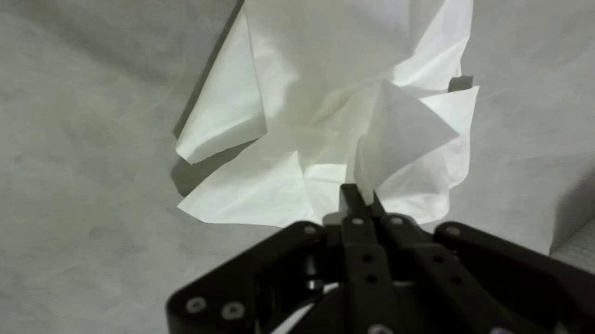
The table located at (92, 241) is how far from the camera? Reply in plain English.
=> From the viewpoint of this photo, the table located at (92, 241) is 13 in away.
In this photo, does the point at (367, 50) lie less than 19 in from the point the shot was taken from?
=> yes
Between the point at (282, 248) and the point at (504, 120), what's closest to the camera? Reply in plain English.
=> Comparing the point at (282, 248) with the point at (504, 120), the nearer to the camera is the point at (282, 248).
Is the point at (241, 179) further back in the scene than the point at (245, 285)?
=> yes
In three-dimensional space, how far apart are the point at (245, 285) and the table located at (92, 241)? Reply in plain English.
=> As the crow flies, the point at (245, 285) to the table located at (92, 241) is 12 in.
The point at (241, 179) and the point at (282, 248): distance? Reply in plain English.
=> A string stretched from the point at (241, 179) to the point at (282, 248) would measure 6 in.
